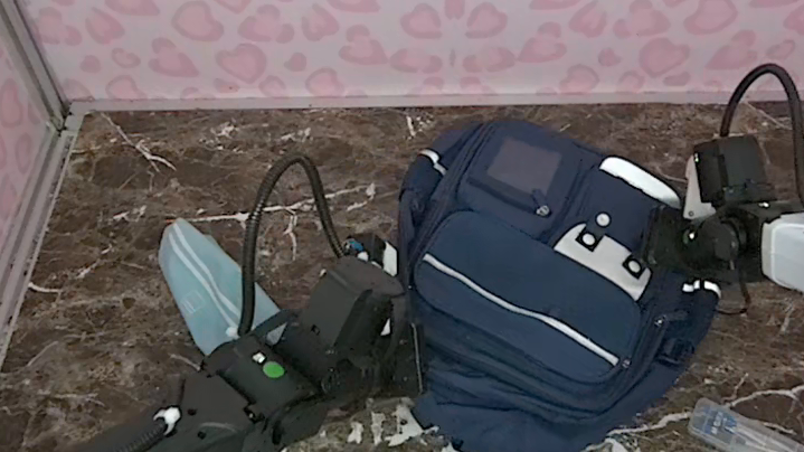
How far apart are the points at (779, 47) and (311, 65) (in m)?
0.673
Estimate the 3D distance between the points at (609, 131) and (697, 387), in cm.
39.4
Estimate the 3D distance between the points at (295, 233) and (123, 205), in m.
0.239
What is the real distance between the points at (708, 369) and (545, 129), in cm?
40.1
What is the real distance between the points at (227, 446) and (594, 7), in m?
0.811
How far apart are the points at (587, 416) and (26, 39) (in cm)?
88.3
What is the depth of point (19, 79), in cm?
118.7
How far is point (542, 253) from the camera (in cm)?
96.6
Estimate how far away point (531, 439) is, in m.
0.840
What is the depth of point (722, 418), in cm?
90.7
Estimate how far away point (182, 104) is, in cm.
125.4
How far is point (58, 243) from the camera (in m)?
1.091
